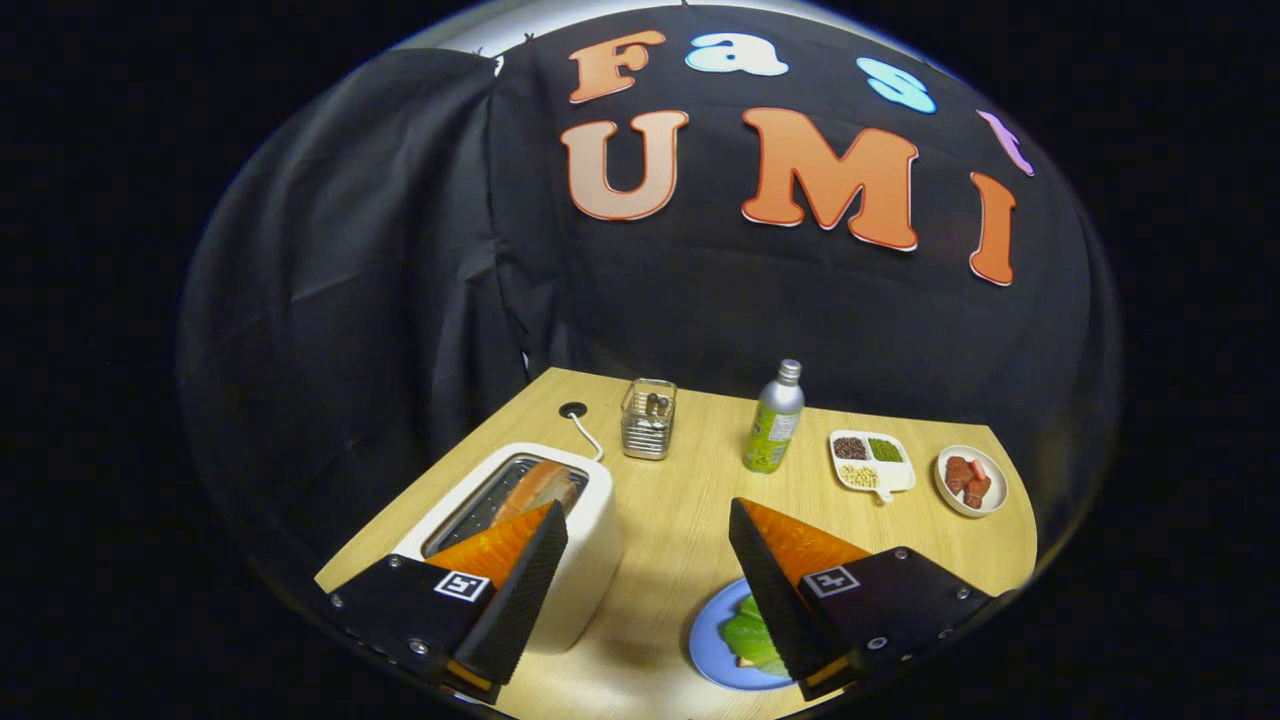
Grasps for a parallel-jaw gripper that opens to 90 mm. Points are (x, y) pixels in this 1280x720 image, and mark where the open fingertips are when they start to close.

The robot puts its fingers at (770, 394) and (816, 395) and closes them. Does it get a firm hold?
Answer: No

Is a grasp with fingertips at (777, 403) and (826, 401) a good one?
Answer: No

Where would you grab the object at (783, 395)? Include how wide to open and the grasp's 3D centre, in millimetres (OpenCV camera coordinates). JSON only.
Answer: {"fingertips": [[760, 377], [805, 377]], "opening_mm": 70, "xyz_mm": [184, 6, 421]}

